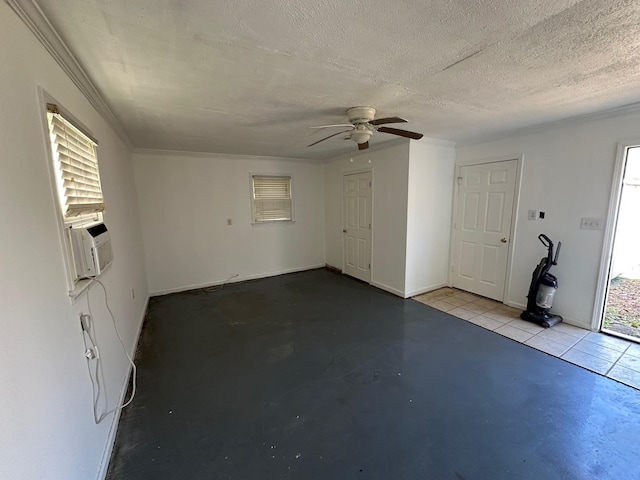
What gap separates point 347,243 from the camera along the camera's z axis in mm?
5211

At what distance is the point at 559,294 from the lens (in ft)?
10.7

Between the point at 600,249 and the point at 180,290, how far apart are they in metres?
5.57

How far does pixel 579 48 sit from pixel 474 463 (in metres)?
2.40

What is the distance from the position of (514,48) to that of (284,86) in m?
1.41

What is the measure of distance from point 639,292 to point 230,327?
5.69 m

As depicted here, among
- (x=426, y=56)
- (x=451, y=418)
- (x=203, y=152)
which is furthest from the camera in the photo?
(x=203, y=152)

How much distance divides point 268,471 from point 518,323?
3.14 meters

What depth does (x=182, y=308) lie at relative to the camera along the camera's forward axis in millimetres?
3834

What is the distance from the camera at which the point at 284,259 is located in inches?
215

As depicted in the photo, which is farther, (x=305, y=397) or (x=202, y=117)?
(x=202, y=117)

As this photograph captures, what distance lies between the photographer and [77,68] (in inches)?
65.7

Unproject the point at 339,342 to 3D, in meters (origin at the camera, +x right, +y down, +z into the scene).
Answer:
(0.21, 1.08, 2.89)

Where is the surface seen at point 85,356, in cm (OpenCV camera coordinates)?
(-127, 63, 149)

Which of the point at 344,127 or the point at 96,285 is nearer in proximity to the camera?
the point at 96,285

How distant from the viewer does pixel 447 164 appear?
412 cm

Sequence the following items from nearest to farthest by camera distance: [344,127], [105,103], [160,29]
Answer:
[160,29], [105,103], [344,127]

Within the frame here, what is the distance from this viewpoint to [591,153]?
9.50ft

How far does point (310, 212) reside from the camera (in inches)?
220

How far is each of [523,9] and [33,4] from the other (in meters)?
2.09

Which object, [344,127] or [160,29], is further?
[344,127]

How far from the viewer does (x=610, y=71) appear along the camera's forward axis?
1.81m

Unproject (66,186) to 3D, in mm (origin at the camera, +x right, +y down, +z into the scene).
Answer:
(-1348, -284, 1457)
